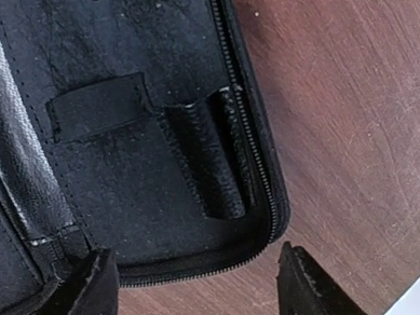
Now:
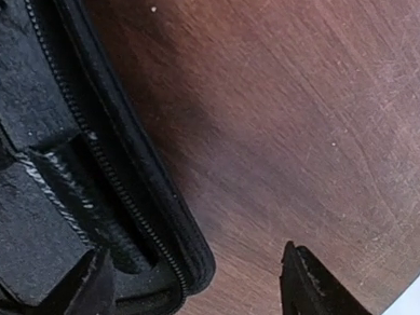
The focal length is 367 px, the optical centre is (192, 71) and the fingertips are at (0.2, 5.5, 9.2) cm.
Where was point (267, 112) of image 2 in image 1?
[325, 102]
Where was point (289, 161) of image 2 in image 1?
[337, 144]
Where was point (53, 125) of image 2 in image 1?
[192, 86]
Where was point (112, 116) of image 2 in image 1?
[245, 78]
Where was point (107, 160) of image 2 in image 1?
[243, 108]
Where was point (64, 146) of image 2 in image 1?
[201, 101]
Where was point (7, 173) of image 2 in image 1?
[136, 126]
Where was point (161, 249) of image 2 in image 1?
[259, 193]
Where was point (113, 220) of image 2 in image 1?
[227, 165]
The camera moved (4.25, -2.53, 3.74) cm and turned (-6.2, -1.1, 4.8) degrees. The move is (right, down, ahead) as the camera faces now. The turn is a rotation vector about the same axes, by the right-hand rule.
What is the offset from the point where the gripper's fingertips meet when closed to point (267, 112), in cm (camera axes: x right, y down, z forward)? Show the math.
Match in image 1: (325, 102)
Lens distortion: too large to triangulate
Estimated depth ≈ 13.9 cm
Right of the camera = (x - centre x) · depth / focal length = (267 - 192) · 13.9 / 367 = 2.8 cm
Down from the camera = (y - centre y) · depth / focal length = (112 - 71) · 13.9 / 367 = 1.6 cm
From the fingertips = (right, down, depth) - fingertips = (2.8, 1.6, 13.9) - (0.2, 5.5, 9.2) = (2.6, -3.9, 4.7) cm
Between the fingers? no
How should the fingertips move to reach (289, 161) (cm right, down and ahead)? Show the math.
Match in image 1: (337, 144)
Lens distortion: large, but it has little effect on this depth
Without the rotation = (337, 144) rotated by (6.2, 1.1, -4.8) degrees = (347, 91)
Parallax in y = 91 - 161 = -70 px
Pixels from centre = 91 - 71 = 20 px
Depth = (focal length · move down - pixels from centre · move ahead) / parallax = (367 · (-2.53) - 20 · 3.74) / (-70) = (-928.51 - 74.8) / (-70) = -1003.31 / (-70) = 14.3 cm
Right of the camera ≈ 4.0 cm
Down from the camera ≈ 3.7 cm
From the fingertips = (right, down, depth) - fingertips = (4.0, 3.7, 14.3) - (0.2, 5.5, 9.2) = (3.8, -1.8, 5.1) cm
Between the fingers? no
